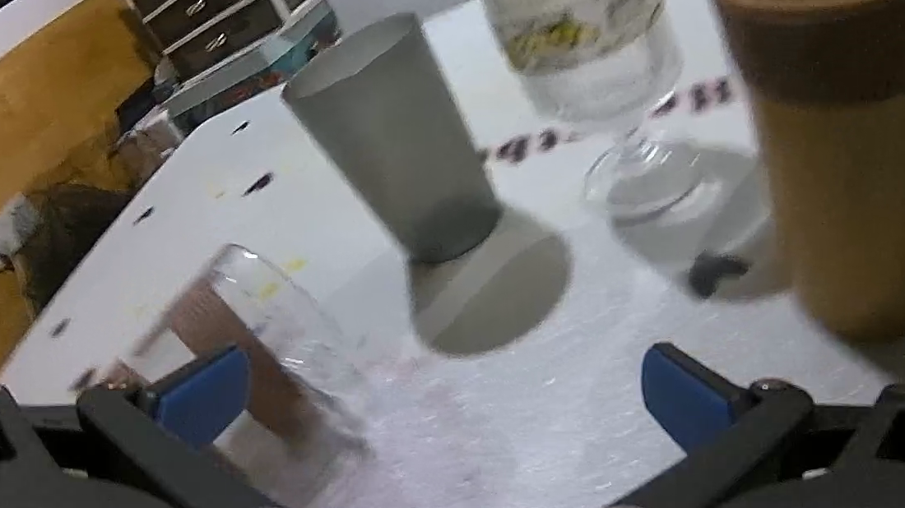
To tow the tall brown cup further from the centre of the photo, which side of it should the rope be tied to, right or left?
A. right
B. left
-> A
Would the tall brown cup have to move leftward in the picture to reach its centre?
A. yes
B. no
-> A
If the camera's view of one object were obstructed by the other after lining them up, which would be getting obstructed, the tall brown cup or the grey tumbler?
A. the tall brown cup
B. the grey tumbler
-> B
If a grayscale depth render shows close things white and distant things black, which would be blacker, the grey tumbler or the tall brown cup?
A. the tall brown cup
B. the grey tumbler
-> B
